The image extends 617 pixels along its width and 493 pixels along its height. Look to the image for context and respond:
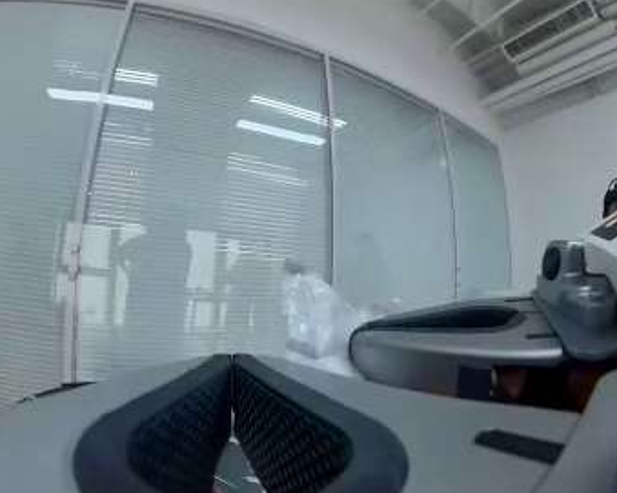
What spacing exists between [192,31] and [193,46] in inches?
3.80

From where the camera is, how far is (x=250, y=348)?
1.078 metres

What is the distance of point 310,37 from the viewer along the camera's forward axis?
4.444 feet

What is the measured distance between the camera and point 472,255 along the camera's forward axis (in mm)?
2033

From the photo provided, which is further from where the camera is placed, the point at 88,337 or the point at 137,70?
the point at 137,70

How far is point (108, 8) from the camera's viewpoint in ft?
2.474

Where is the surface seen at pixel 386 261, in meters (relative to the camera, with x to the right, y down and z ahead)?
(0.419, 0.079, 1.511)

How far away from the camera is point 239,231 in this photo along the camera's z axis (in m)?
1.073

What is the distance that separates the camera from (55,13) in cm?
61.1

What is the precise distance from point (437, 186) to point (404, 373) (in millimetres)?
1953

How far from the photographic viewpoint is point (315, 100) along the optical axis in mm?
1335

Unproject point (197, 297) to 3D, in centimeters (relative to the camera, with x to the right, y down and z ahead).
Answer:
(-40.9, 20.1, 96.9)

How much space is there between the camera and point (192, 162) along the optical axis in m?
0.975

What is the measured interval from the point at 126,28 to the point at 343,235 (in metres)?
1.412

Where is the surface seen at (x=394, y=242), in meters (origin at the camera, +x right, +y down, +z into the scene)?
(0.471, -0.017, 1.549)

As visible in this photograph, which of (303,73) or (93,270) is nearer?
(93,270)

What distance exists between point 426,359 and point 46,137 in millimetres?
1203

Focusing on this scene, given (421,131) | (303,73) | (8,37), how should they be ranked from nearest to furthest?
(8,37) < (303,73) < (421,131)

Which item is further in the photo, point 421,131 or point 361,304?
point 421,131

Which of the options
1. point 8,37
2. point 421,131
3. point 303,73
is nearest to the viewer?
point 8,37

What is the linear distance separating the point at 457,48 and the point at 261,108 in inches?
103.34

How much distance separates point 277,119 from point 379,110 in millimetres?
738

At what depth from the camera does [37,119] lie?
2.040ft
